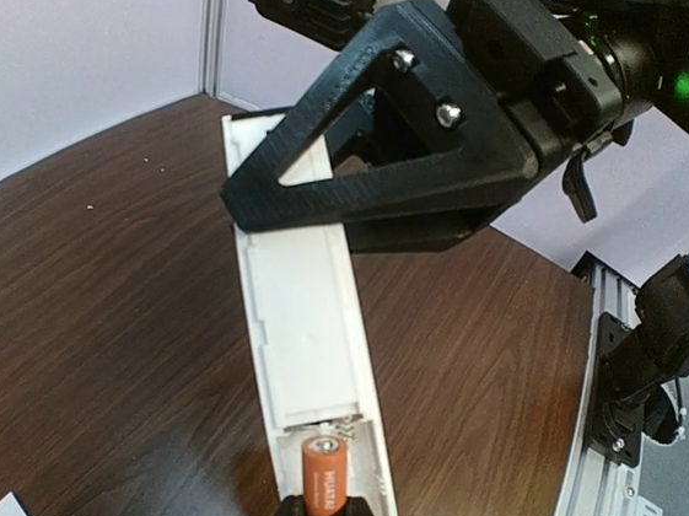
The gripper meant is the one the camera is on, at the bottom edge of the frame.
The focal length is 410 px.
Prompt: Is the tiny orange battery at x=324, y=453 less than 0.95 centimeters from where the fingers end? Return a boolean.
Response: false

